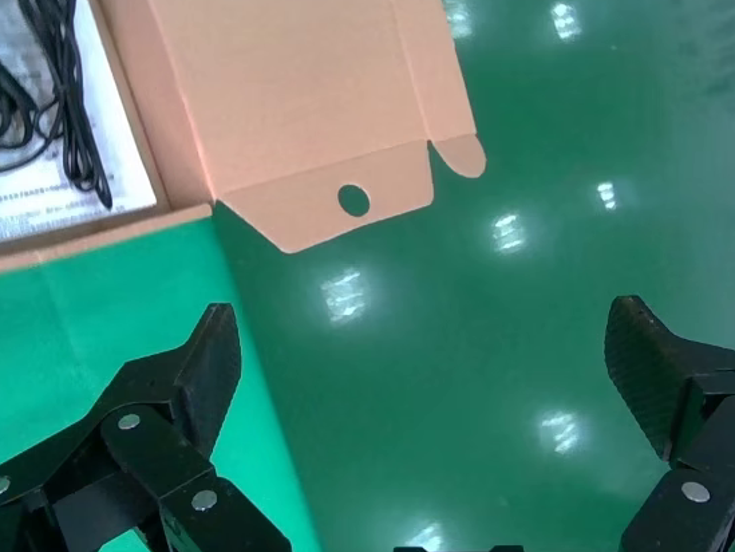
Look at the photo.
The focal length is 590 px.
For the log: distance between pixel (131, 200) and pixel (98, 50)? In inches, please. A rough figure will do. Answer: Roughly 4 in in a straight line.
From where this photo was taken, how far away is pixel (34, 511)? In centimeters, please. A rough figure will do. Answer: Somewhere near 9 cm.
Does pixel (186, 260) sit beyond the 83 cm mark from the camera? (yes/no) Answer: No.
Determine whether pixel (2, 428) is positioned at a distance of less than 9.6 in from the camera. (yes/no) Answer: No.
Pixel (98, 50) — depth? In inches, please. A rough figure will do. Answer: 15 in from the camera.
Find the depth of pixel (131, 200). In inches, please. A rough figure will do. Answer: Estimated at 15 in.
